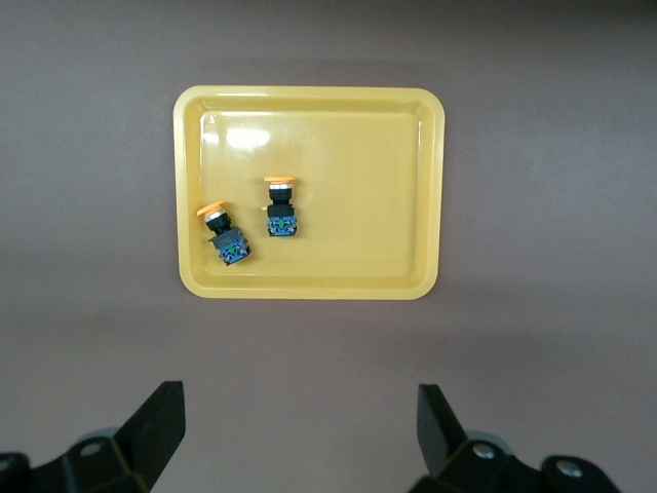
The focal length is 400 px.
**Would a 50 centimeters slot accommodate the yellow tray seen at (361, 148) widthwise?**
Yes

